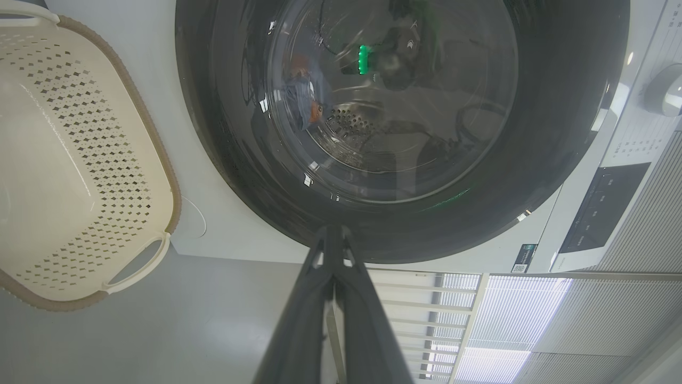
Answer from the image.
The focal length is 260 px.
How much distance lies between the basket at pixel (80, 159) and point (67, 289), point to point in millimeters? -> 192 millimetres
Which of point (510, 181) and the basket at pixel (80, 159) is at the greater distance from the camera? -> the basket at pixel (80, 159)
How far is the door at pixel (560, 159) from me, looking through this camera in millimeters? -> 277 millimetres
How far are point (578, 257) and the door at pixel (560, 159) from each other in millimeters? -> 231 millimetres
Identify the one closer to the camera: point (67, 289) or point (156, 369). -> point (67, 289)
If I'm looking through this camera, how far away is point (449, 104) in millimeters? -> 313 millimetres
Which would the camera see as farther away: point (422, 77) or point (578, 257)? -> point (578, 257)
